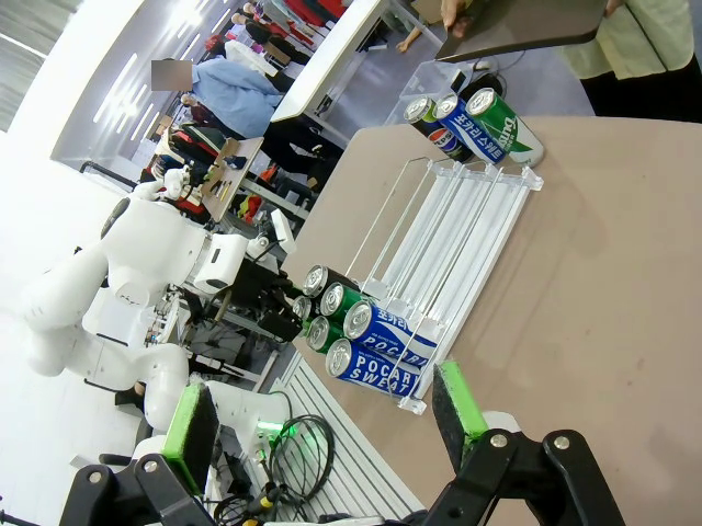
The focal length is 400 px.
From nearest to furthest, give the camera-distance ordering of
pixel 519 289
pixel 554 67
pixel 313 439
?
pixel 519 289 → pixel 313 439 → pixel 554 67

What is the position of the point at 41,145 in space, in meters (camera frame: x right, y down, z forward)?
(-3.228, -1.319, 3.094)

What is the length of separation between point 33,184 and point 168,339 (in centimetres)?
244.2

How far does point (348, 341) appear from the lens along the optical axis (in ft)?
1.630

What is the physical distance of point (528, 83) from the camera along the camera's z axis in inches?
74.96

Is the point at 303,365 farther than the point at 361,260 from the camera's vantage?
Yes

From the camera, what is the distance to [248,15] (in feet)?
14.440

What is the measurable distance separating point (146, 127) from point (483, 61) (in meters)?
4.587

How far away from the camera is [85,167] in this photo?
12.559 ft

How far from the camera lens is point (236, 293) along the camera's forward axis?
0.526 metres

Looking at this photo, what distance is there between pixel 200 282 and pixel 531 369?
423 millimetres

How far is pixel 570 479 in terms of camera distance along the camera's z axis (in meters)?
0.078

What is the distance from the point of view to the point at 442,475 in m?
0.458

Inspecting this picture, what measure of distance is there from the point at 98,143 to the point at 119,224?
5110 millimetres

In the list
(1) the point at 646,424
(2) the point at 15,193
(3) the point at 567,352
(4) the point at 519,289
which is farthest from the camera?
(2) the point at 15,193

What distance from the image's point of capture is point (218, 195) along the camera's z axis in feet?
8.551

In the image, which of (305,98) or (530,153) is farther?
(305,98)

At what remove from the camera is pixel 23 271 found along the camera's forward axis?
2894mm

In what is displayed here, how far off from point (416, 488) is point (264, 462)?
0.623m

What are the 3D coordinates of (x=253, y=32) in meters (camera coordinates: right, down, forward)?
(-1.274, -3.153, 4.478)

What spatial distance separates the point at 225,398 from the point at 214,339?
8.636 feet

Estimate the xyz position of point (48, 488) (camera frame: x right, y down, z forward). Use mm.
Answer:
(-2707, 1944, 2417)

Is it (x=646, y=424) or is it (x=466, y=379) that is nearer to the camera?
(x=646, y=424)
